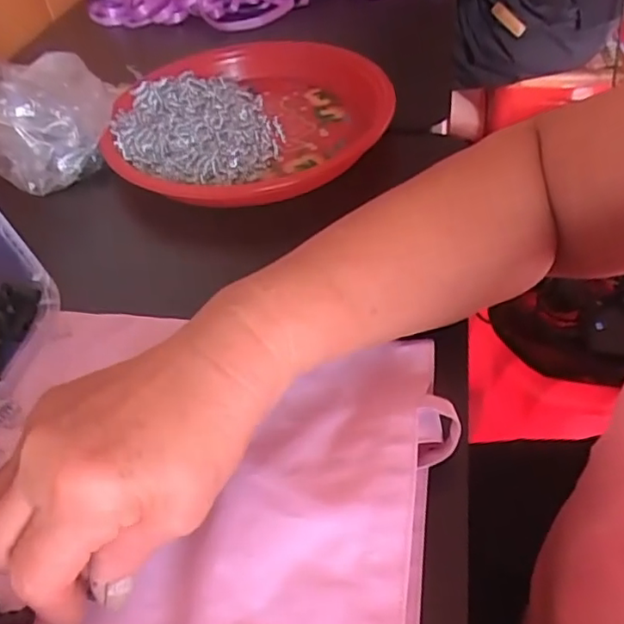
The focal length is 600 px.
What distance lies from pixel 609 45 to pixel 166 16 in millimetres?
875

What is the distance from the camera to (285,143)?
1.643ft

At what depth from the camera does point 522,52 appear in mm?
1102

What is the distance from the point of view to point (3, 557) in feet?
0.73

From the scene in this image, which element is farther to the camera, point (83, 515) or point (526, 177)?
point (526, 177)

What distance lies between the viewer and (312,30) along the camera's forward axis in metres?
0.80

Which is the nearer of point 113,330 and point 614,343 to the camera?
point 113,330

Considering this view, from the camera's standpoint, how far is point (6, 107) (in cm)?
43.0

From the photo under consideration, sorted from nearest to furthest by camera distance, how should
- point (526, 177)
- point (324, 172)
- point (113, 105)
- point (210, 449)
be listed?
point (210, 449) → point (526, 177) → point (324, 172) → point (113, 105)

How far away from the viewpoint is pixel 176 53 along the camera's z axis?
75.9cm

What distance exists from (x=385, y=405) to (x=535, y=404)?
1.343 ft

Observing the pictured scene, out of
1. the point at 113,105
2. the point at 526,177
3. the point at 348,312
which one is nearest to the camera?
the point at 348,312

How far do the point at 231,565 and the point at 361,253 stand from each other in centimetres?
14.8

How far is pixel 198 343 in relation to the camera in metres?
0.24

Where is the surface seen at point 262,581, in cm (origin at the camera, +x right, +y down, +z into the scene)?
(-2.0, 10.6, 23.8)

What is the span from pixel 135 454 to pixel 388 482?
10.8 centimetres

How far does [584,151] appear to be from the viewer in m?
0.29

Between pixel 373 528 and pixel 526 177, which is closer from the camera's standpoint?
pixel 373 528

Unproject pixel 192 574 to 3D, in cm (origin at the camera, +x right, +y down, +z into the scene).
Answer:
(-4.9, 10.8, 24.8)

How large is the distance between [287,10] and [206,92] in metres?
0.25

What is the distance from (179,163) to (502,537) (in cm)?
36.2

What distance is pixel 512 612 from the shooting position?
0.38 meters

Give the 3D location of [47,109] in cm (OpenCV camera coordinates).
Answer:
(-19.1, -14.6, 43.4)
